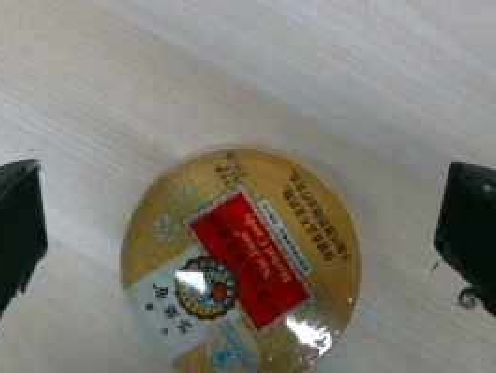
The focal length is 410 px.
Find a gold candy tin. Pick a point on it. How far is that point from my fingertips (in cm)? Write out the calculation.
Where the fingertips would meet: pixel (236, 180), depth ≈ 11.2 cm
Gold candy tin: pixel (239, 258), depth ≈ 12.0 cm
Ahead = object depth - fingertip depth = 12.0 - 11.2 = 0.8 cm
Right of the fingertips ≈ 0.2 cm
Down from the fingertips ≈ 2.4 cm
Straight-line distance = √(ahead² + right² + down²) = √(0.8² + 0.2² + 2.4²) = 2.5 cm
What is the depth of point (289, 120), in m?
0.14
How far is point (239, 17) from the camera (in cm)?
14.5
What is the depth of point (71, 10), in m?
0.15
